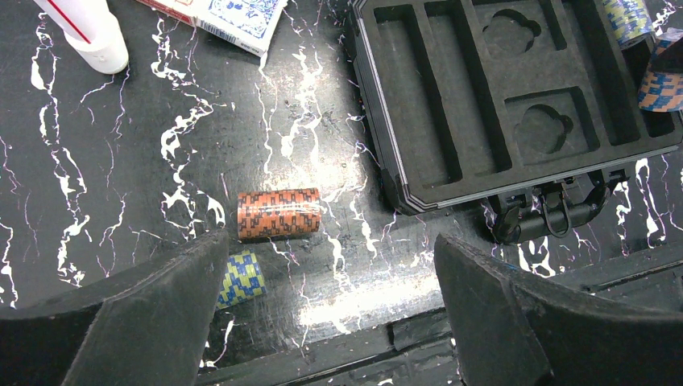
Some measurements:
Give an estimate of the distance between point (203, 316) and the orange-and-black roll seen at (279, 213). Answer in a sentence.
From point (203, 316) to the orange-and-black roll seen at (279, 213) it is 16.6 cm.

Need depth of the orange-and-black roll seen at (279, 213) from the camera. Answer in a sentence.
Looking through the camera, the orange-and-black roll seen at (279, 213) is about 28.6 cm away.

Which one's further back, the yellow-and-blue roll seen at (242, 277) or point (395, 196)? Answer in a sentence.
Of the pair the yellow-and-blue roll seen at (242, 277) and point (395, 196), the one farther out is point (395, 196).

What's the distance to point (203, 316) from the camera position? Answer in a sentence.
Point (203, 316) has a depth from the camera of 12.2 cm.

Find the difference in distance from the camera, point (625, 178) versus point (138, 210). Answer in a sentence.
The camera's distance to point (625, 178) is greater than its distance to point (138, 210) by 4.7 cm.

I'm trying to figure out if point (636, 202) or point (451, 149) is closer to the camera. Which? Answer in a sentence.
Between point (636, 202) and point (451, 149), the lens is nearest to point (451, 149).

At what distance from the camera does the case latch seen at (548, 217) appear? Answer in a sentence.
In this image, the depth of the case latch seen at (548, 217) is roughly 34.6 cm.

